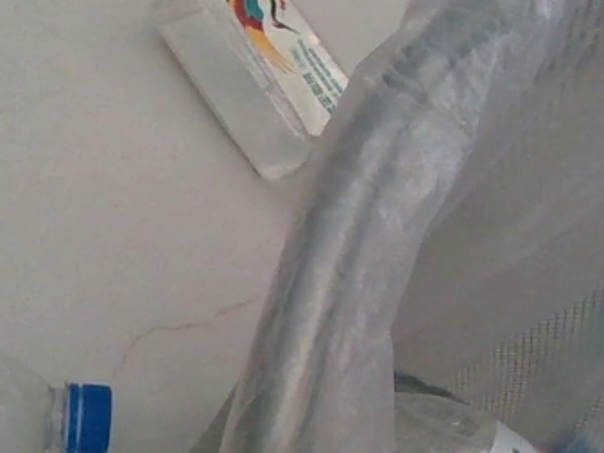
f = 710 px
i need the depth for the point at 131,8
I'd say 43.6 cm.
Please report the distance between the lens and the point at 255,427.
I'd say 7.2 cm.
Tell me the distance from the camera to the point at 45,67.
Around 39.9 cm.
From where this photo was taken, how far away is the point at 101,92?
40.4 cm.
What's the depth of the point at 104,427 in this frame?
The camera is 29.0 cm from the point at 104,427.
